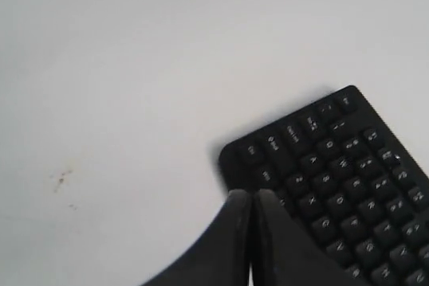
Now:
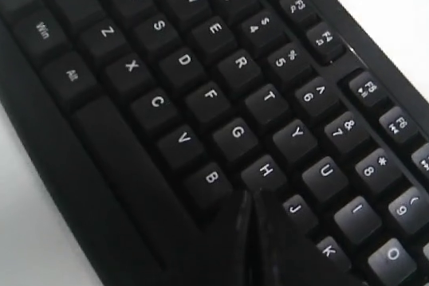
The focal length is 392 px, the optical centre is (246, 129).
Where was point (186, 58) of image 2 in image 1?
[341, 199]
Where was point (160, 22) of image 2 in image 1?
[327, 177]
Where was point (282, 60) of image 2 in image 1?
[394, 207]
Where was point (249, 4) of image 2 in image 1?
[375, 172]
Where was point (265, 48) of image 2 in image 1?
[384, 198]
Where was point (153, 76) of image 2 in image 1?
[322, 206]
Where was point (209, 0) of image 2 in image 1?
[352, 167]
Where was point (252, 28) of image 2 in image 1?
[377, 186]
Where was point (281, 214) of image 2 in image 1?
on the gripper
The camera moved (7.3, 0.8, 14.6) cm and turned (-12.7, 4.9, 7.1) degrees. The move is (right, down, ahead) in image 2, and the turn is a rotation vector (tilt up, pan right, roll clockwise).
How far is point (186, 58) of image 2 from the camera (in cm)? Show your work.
In image 1: (341, 199)
Lens distortion: small
Corrected for the turn = (341, 199) rotated by (12.7, -4.9, -7.1) degrees = (308, 101)
Shift in x = 308 - 186 = 122 px
Pixels from centre = 308 - 246 = 62 px
Depth = (focal length · move right - pixels from centre · move ahead) / shift = (392 · 7.3 - 62 · 14.6) / 122 = (2861.6 - 905.2) / 122 = 1956.4 / 122 = 16.0 cm
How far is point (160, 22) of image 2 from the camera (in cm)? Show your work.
In image 1: (327, 177)
Lens distortion: small
Corrected for the turn = (327, 177) rotated by (12.7, -4.9, -7.1) degrees = (292, 82)
Shift in x = 292 - 160 = 132 px
Pixels from centre = 292 - 246 = 46 px
Depth = (focal length · move right - pixels from centre · move ahead) / shift = (392 · 7.3 - 46 · 14.6) / 132 = (2861.6 - 671.6) / 132 = 2190 / 132 = 16.6 cm
